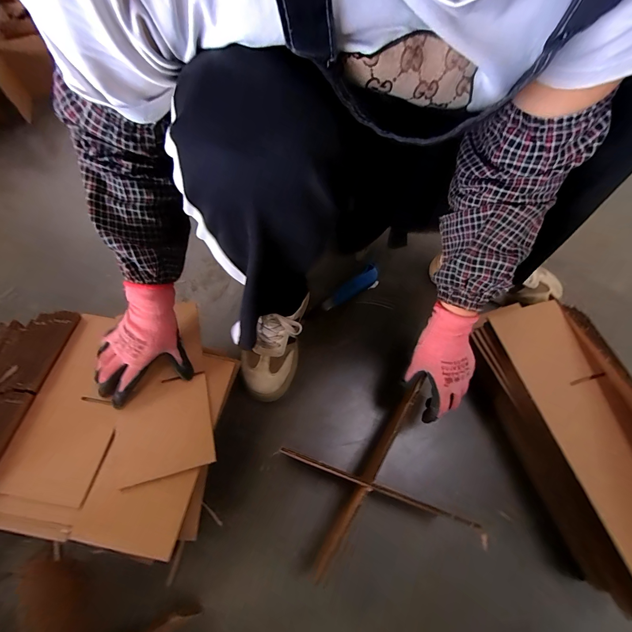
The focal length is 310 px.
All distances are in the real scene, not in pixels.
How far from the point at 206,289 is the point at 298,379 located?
0.274 metres

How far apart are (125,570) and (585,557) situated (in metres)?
0.633

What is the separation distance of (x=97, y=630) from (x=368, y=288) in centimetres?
65.5

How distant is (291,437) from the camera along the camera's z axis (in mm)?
523

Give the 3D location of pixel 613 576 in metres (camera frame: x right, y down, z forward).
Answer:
(0.361, 0.316, 0.374)

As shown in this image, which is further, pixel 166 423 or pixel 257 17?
pixel 166 423

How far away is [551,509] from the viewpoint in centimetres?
45.5

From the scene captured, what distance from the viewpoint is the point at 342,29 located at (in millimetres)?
163

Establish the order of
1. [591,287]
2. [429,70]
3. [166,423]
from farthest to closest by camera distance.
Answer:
[591,287] > [166,423] > [429,70]

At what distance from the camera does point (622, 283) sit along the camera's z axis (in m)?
1.640

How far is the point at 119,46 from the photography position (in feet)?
0.586

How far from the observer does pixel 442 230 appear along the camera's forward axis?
41.7cm

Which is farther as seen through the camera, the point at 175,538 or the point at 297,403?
the point at 297,403

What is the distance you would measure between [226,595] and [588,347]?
0.633 meters

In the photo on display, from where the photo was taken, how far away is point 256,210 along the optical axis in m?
0.198

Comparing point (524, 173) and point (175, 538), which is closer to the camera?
point (524, 173)

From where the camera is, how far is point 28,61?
847mm

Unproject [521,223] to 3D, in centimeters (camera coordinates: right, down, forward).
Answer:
(22.7, -10.2, 33.9)

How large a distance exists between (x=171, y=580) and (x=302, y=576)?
18.1cm

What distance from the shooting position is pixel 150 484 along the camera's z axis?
399 millimetres

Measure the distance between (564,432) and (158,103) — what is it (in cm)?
59.8

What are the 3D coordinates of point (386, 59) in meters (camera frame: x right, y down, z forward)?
(0.043, -0.155, 0.186)

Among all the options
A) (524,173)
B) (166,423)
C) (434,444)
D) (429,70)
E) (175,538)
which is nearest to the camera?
(429,70)
